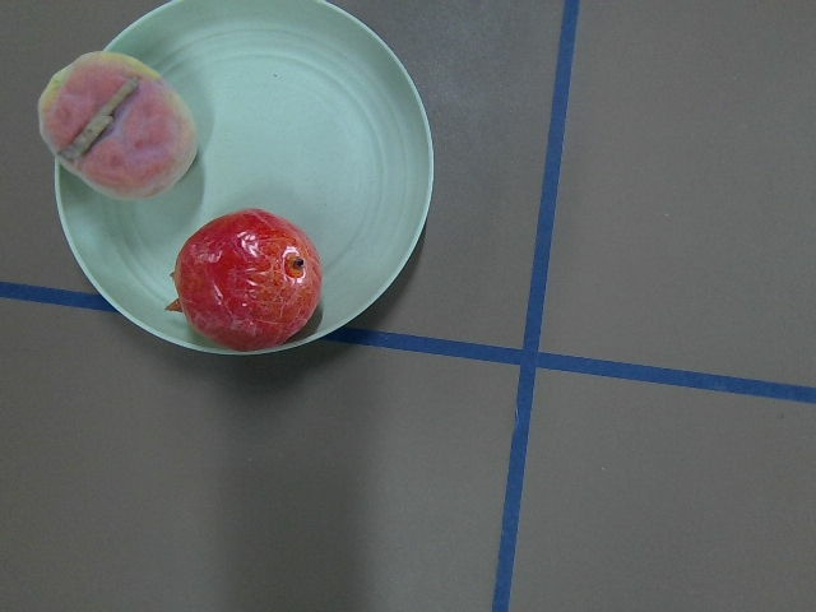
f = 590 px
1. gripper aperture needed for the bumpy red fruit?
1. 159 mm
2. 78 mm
2. 78 mm
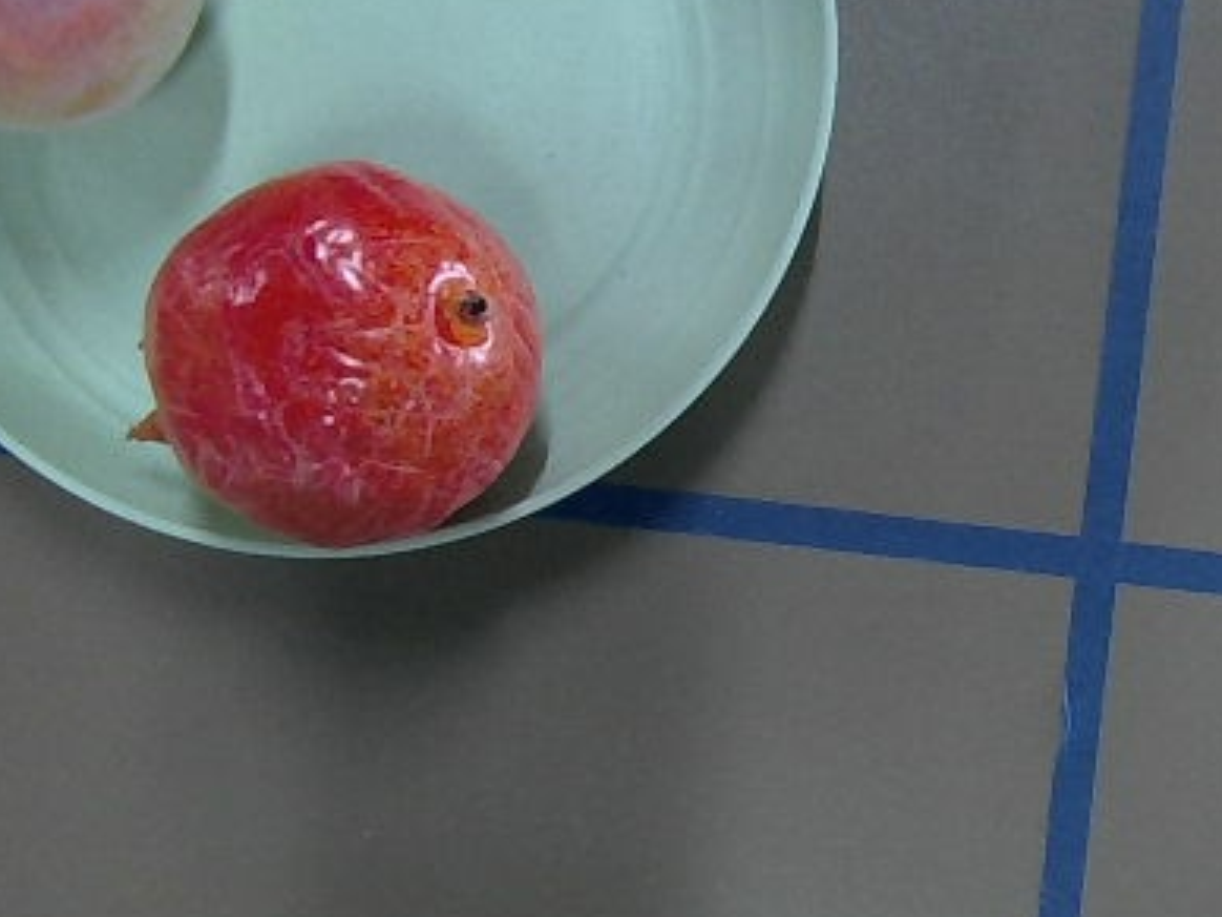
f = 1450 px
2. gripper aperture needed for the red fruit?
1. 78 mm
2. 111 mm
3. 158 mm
1. 78 mm
